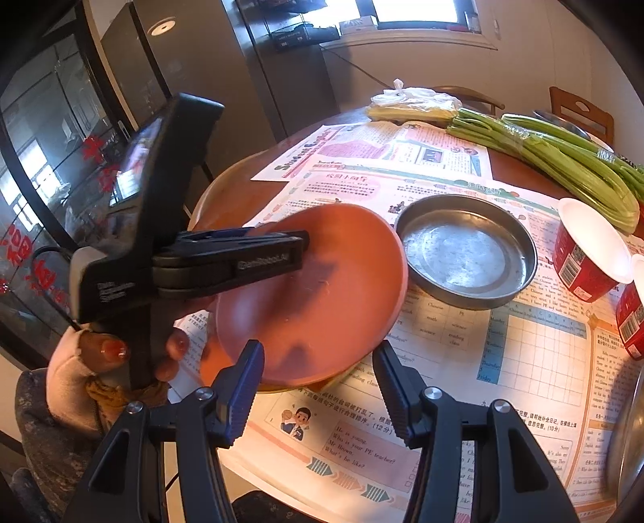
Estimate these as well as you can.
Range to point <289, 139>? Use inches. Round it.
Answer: 20 in
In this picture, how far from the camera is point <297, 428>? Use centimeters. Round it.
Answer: 15 cm
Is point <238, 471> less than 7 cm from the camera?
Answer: no
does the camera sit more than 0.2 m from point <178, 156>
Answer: no
